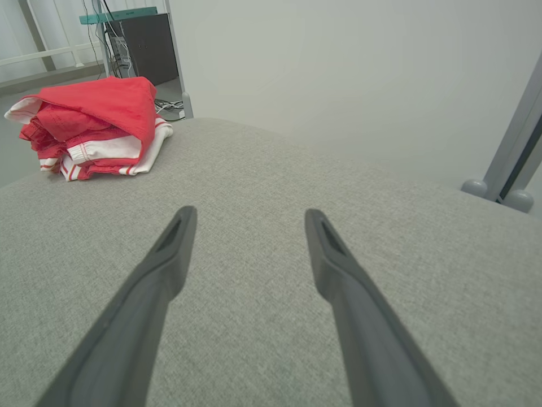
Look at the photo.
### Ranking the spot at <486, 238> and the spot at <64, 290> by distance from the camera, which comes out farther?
spot at <486, 238>

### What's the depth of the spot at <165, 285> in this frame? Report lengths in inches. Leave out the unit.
3.0

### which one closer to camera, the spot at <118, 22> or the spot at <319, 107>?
spot at <319, 107>

